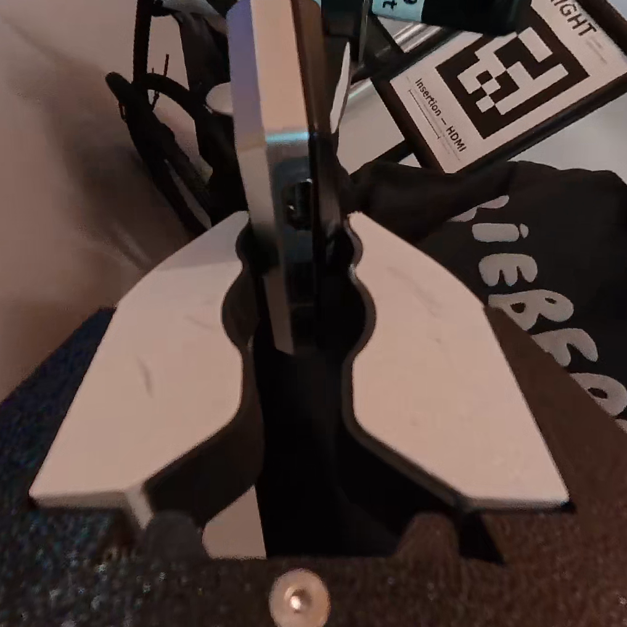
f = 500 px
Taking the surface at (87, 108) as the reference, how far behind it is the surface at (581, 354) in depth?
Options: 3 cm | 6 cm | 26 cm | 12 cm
6 cm
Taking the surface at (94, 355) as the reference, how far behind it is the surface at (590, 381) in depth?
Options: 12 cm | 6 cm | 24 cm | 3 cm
24 cm
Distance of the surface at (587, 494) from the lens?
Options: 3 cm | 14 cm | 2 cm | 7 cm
7 cm
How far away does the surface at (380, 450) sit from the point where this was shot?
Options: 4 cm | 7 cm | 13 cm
7 cm
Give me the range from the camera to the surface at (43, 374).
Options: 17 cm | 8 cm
8 cm
